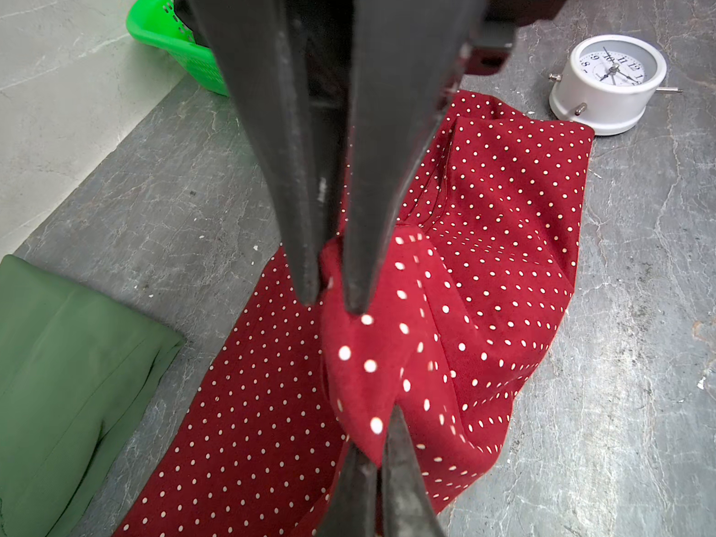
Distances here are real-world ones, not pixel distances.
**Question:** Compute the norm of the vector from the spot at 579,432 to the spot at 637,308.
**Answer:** The 3D distance between the spot at 579,432 and the spot at 637,308 comes to 10.2 cm.

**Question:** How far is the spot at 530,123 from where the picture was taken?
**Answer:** The distance from the camera to the spot at 530,123 is 27.0 cm.

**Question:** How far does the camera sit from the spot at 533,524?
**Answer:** The spot at 533,524 has a depth from the camera of 19.2 cm.

